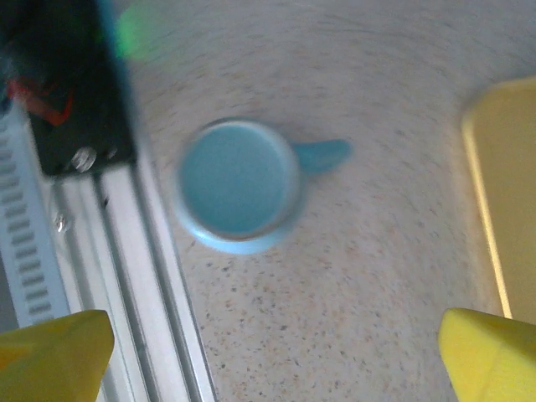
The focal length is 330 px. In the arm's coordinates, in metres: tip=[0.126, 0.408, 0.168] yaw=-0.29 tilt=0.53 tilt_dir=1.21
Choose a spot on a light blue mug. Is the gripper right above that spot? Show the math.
Light blue mug: pixel (240, 177)
Going straight down, the gripper lands at: (264, 264)
Gap right in the image ≈ -0.013 m
Gap up in the image ≈ 0.051 m
Image right, in the arm's axes = (cos(yaw), sin(yaw)) = (cos(-0.29), sin(-0.29)) = (0.958, -0.286)
Image up, in the arm's axes = (-sin(yaw), cos(yaw)) = (0.286, 0.958)
Move = gap right × image right + gap up × image up = -0.013 × (0.958, -0.286) + 0.051 × (0.286, 0.958) = (0.002, 0.053) m
New position = tip + move = (0.126, 0.408) + (0.002, 0.053) = (0.128, 0.461) m
Length of the move = √(0.002² + 0.053²) = 0.053 m
Lined up (within 0.02 m)? 0.053 ≥ 0.02, so no
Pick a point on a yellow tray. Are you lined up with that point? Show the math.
Yellow tray: pixel (499, 125)
Going straight down, the gripper lands at: (264, 264)
Gap right in the image ≈ 0.184 m
Gap up in the image ≈ 0.107 m
Image right, in the arm's axes = (cos(yaw), sin(yaw)) = (cos(-0.29), sin(-0.29)) = (0.958, -0.286)
Image up, in the arm's axes = (-sin(yaw), cos(yaw)) = (0.286, 0.958)
Move = gap right × image right + gap up × image up = 0.184 × (0.958, -0.286) + 0.107 × (0.286, 0.958) = (0.207, 0.050) m
New position = tip + move = (0.126, 0.408) + (0.207, 0.050) = (0.333, 0.458) m
Length of the move = √(0.207² + 0.050²) = 0.213 m
Lined up (within 0.02 m)? 0.213 ≥ 0.02, so no
